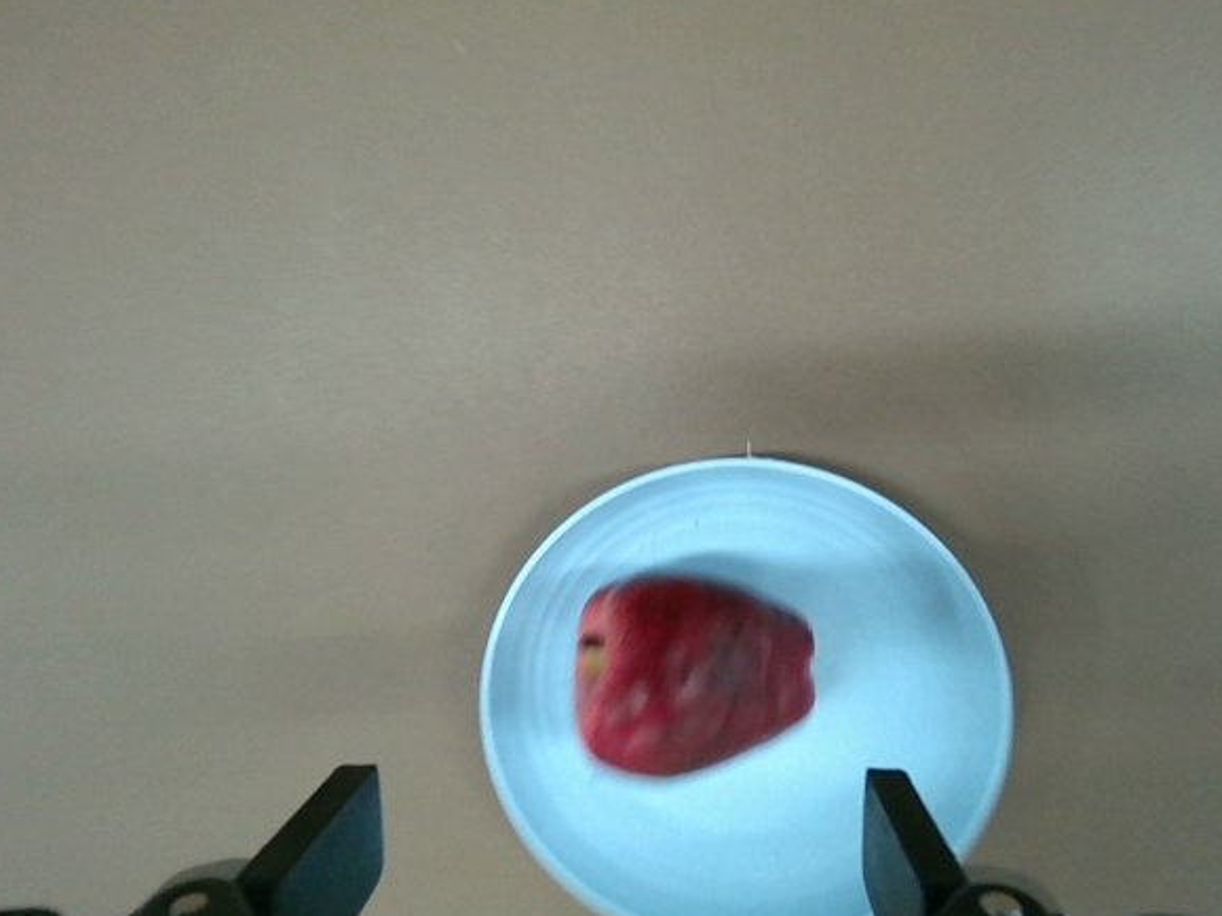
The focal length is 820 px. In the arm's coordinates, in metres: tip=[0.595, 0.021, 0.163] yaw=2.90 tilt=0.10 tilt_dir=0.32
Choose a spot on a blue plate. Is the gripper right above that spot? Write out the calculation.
Blue plate: at (731, 857)
Where the gripper would land: (668, 653)
Error right in the picture ≈ 0.018 m
Error up in the picture ≈ -0.104 m
Picture right, in the arm's axes = (cos(yaw), sin(yaw)) = (cos(2.90), sin(2.90)) = (-0.971, 0.239)
Picture up, in the arm's axes = (-sin(yaw), cos(yaw)) = (-0.239, -0.971)
Move = error right · picture right + error up · picture up = 0.018 · (-0.971, 0.239) + (-0.104) · (-0.239, -0.971) = (0.007, 0.105) m
New position = tip + move = (0.595, 0.021) + (0.007, 0.105) = (0.602, 0.126) m
Length of the move = √(0.007² + 0.105²) = 0.105 m
Lined up (within 0.02 m)? 0.105 ≥ 0.02, so no
